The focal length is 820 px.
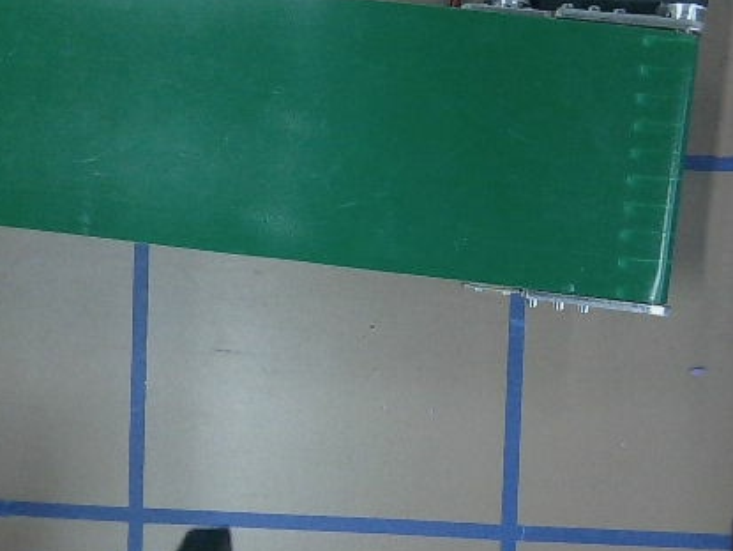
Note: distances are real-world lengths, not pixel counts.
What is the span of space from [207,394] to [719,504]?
341mm

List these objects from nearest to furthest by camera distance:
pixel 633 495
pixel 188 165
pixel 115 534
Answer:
1. pixel 188 165
2. pixel 633 495
3. pixel 115 534

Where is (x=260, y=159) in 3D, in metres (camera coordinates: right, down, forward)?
(-0.059, -0.065, 0.461)

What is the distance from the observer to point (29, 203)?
475mm

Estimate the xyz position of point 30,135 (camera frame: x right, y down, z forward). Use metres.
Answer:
(-0.190, -0.080, 0.473)

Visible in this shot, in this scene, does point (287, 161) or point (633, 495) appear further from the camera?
point (633, 495)

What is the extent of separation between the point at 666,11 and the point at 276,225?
0.246m

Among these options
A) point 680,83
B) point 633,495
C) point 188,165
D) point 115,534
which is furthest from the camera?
point 115,534

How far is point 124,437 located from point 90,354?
0.059m

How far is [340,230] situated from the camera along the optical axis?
1.504 feet

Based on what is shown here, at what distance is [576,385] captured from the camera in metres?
0.524

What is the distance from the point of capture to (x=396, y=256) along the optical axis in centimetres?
45.6

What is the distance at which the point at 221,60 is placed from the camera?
46.0 cm

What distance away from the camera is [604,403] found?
0.523 metres

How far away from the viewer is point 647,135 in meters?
0.436

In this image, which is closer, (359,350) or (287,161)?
(287,161)

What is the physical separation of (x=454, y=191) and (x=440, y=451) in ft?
0.602

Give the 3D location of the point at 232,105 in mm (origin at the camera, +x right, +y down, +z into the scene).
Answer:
(-75, -96, 461)

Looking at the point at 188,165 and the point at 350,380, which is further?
the point at 350,380

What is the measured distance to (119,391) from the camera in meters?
0.558

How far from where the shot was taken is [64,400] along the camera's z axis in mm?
563

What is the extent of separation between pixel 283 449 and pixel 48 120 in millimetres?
250

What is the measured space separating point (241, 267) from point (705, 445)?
12.67 inches
